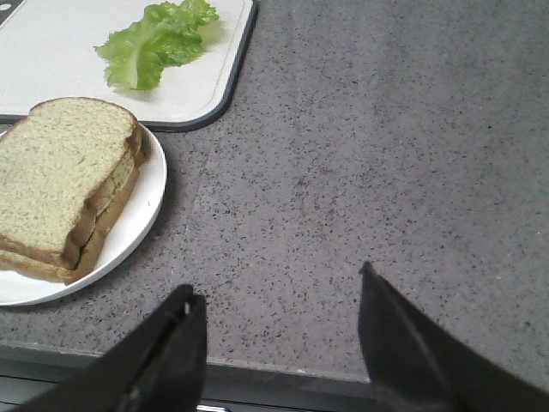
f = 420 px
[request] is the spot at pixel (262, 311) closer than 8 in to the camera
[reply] No
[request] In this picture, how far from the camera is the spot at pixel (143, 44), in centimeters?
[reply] I'd estimate 43.2 cm.
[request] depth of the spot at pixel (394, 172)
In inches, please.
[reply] Estimated at 13.3 in.
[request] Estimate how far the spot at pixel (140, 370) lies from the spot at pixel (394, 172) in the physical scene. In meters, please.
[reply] About 0.295 m, straight-line.
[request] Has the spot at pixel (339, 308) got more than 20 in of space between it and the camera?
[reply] No
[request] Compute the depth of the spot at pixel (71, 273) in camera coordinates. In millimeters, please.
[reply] Close to 283 mm.
